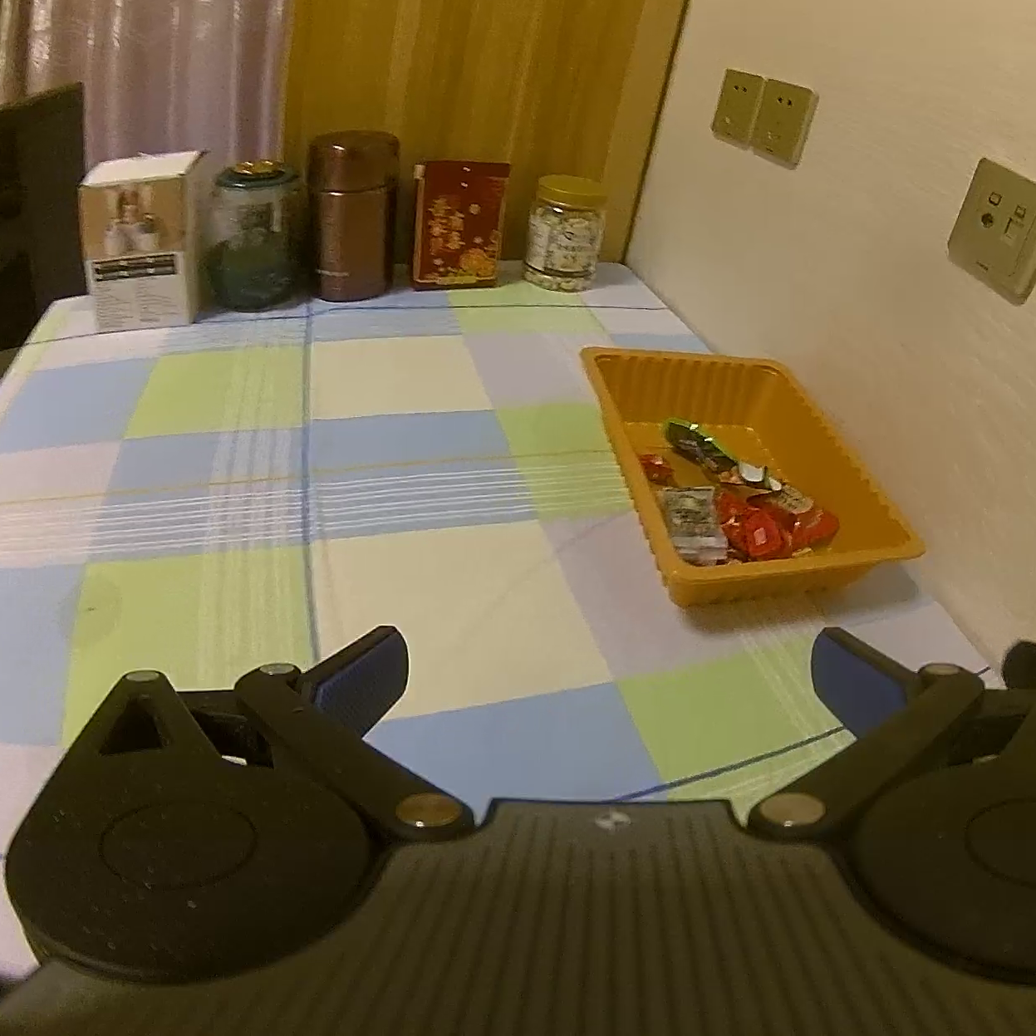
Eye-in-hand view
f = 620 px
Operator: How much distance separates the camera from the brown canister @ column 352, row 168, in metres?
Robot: 0.582 metres
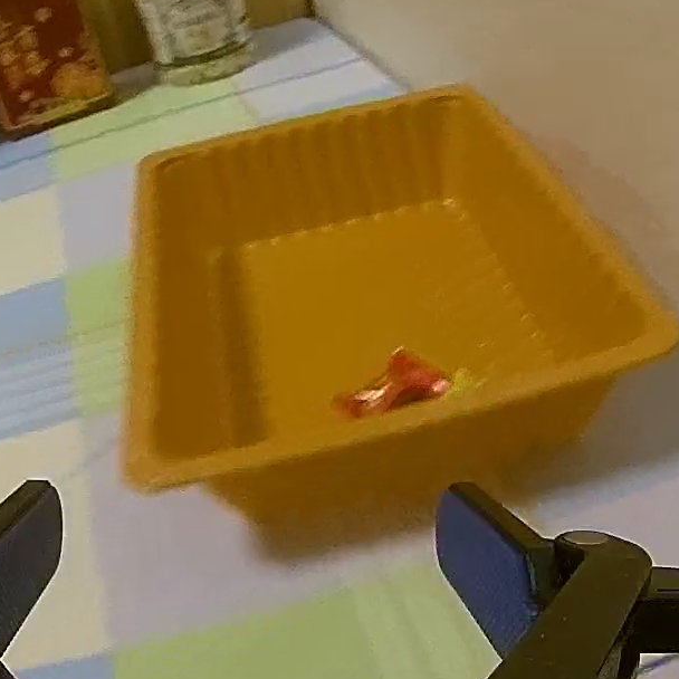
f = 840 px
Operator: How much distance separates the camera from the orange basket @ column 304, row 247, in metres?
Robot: 0.501 metres
